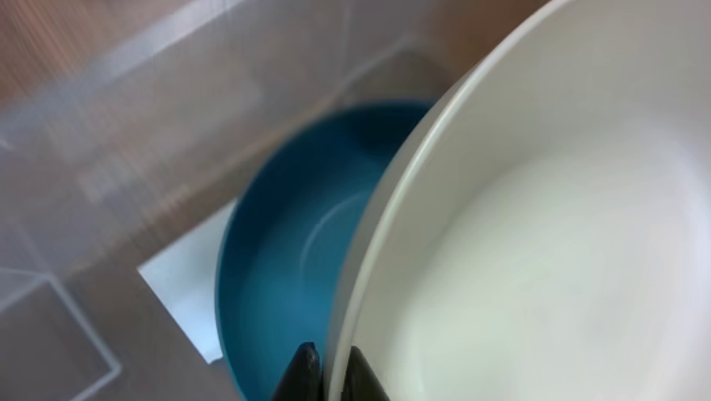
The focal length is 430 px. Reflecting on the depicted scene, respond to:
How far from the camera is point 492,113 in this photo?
0.320 feet

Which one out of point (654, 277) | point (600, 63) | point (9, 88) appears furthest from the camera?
point (9, 88)

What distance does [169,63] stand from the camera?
0.260 metres

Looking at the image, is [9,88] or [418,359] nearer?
[418,359]

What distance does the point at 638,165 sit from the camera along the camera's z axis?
4.59 inches

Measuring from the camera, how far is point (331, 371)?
7.5cm

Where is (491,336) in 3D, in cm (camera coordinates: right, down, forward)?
(3.6, 3.6, 11.4)

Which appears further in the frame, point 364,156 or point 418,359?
point 364,156

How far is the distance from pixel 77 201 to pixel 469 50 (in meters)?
0.273

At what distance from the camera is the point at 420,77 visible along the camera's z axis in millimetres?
294

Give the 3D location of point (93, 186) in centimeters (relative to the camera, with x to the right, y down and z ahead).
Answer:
(-15.5, -0.8, 24.3)

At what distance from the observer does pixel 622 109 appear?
0.363 feet

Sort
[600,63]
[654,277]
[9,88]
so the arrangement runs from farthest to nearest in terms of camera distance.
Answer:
[9,88], [654,277], [600,63]

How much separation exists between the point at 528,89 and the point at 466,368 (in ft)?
0.238

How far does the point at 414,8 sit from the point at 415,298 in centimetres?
25.2

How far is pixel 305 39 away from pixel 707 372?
0.846 feet

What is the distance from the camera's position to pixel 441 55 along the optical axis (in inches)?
11.80

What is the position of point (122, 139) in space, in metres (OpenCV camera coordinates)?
(-0.140, -0.037, 0.250)

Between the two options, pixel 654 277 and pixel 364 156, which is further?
pixel 364 156

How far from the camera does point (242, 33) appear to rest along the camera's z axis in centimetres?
27.2

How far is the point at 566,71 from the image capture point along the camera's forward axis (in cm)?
10.0

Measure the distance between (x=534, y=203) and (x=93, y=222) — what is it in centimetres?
23.8

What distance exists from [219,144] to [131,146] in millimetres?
52
